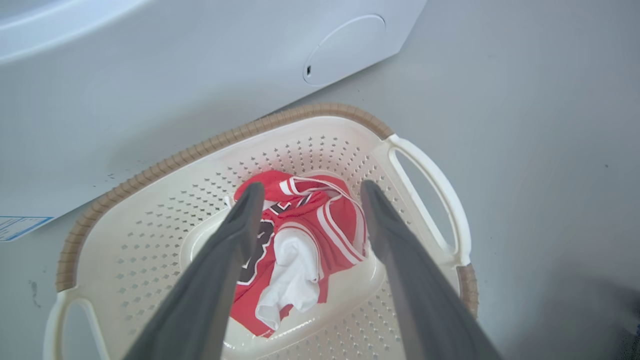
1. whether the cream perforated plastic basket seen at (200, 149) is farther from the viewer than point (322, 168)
No.
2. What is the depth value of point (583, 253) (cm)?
Approx. 33.2 cm.
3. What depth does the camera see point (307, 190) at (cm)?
Approx. 27.6 cm.
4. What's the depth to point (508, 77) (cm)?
Approx. 39.8 cm.
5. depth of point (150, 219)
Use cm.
Approx. 25.7 cm.
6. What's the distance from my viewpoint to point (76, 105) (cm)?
Approx. 18.7 cm.
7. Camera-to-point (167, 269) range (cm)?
Approx. 29.7 cm.
